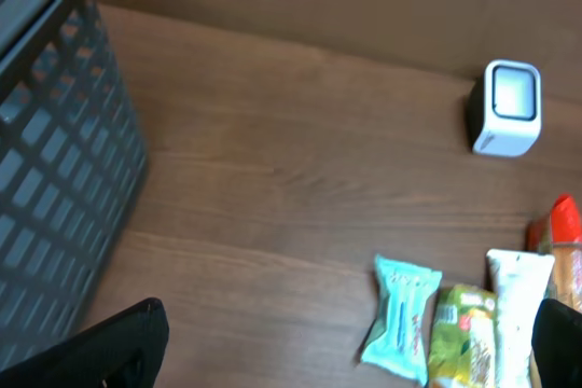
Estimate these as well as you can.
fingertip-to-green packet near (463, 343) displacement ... Right by 134mm, then down by 248mm, then forward by 207mm.
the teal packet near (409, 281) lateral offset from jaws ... Right by 76mm.
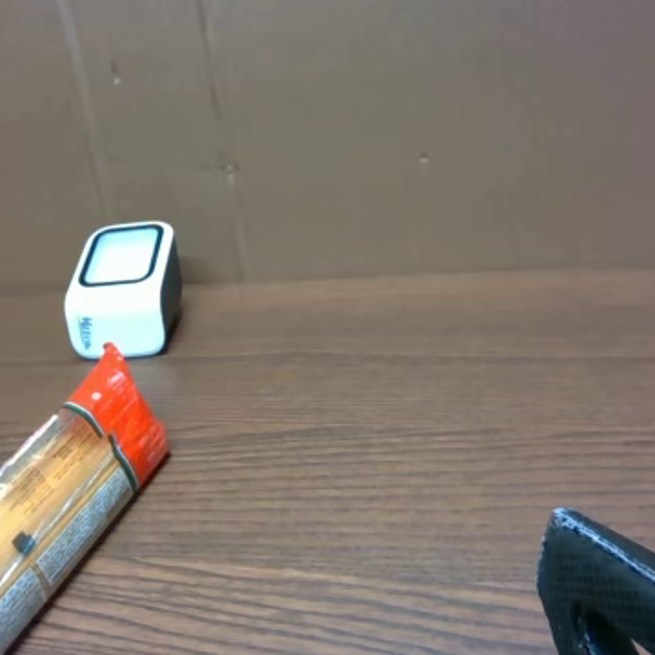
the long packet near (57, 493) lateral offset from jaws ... Left by 102mm.
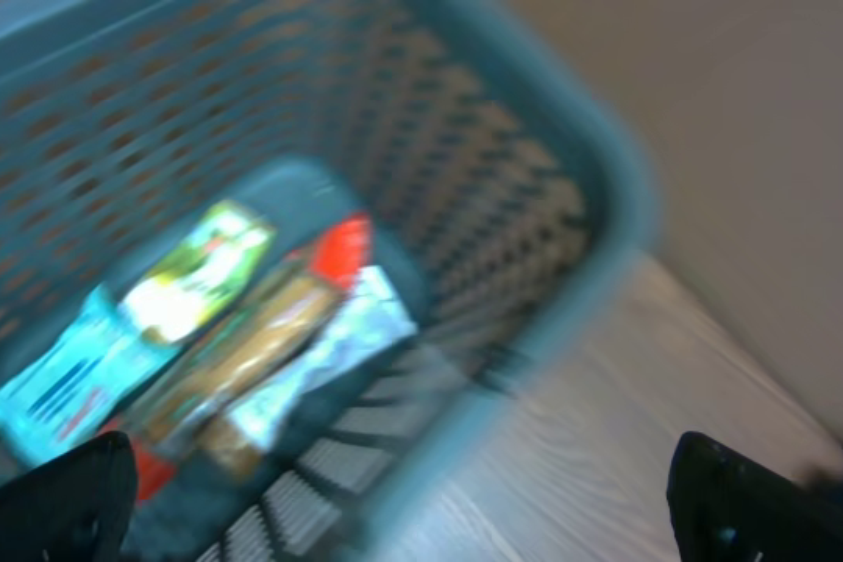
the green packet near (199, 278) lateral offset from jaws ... Left by 166mm.
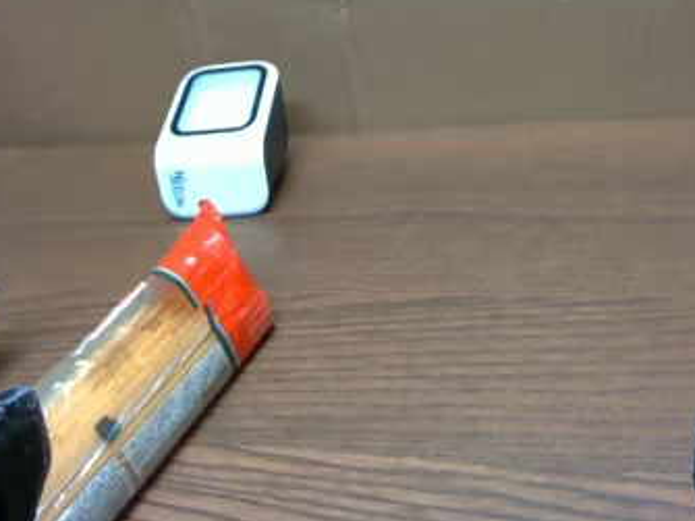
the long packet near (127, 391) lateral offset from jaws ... Left by 107mm.
